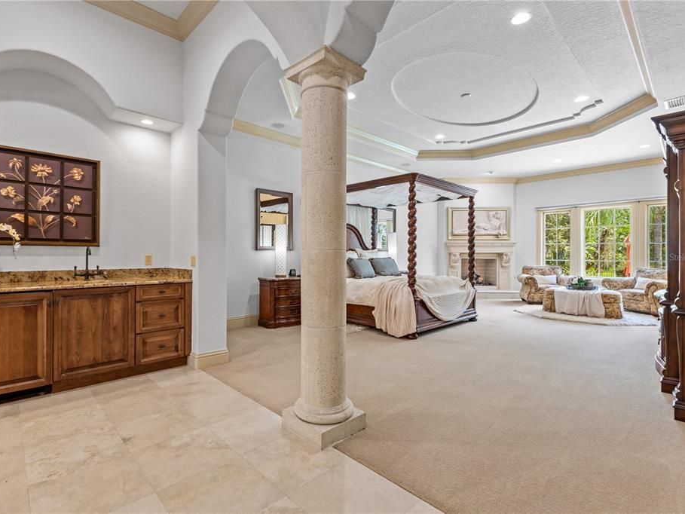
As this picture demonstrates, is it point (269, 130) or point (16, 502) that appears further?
point (269, 130)

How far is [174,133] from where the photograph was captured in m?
3.89

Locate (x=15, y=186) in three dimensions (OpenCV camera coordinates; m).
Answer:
(-2.91, -0.63, 3.03)

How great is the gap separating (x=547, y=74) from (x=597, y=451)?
4.16 m

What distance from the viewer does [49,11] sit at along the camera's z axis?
9.59ft

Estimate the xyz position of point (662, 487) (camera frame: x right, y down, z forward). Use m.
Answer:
(1.56, 1.13, 1.82)

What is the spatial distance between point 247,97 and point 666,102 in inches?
206

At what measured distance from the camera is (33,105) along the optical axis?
314cm

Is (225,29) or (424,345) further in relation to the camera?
(424,345)

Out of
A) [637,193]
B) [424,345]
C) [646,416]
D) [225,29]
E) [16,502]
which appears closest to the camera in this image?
[16,502]

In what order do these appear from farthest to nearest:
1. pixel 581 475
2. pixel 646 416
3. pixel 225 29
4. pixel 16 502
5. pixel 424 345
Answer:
1. pixel 424 345
2. pixel 225 29
3. pixel 646 416
4. pixel 581 475
5. pixel 16 502

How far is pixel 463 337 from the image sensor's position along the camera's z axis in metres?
5.09

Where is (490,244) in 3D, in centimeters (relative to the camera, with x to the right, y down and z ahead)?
(384, -32, 950)

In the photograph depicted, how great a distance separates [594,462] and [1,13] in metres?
5.19

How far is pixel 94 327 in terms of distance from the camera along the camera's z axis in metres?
3.00

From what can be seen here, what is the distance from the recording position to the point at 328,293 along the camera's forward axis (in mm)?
2230

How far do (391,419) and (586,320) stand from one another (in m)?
5.27

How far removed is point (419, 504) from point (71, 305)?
298 cm

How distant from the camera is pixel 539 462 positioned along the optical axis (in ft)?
6.65

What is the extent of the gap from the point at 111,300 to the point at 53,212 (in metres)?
1.05

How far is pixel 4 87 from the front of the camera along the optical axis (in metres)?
2.99

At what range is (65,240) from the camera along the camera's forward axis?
3.30m

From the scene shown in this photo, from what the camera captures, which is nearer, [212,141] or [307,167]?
[307,167]
